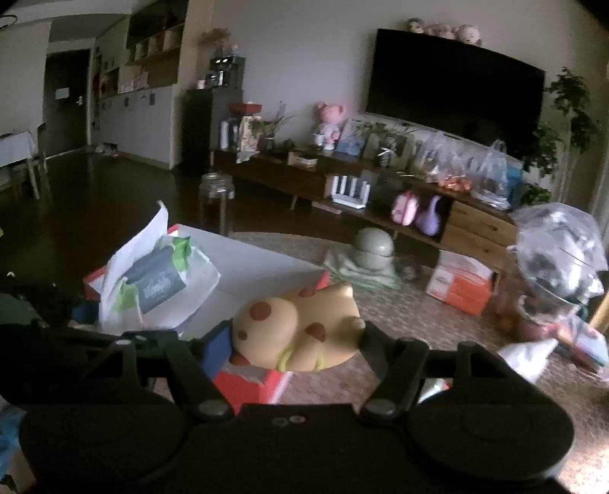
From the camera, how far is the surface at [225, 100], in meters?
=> 2.206 m
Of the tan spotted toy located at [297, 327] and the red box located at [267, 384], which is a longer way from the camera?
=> the red box
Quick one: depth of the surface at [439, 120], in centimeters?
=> 152.0 cm
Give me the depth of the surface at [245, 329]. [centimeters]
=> 12.9 cm
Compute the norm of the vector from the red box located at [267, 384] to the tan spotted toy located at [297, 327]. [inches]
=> 5.3 in
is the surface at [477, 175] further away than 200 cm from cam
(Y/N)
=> N
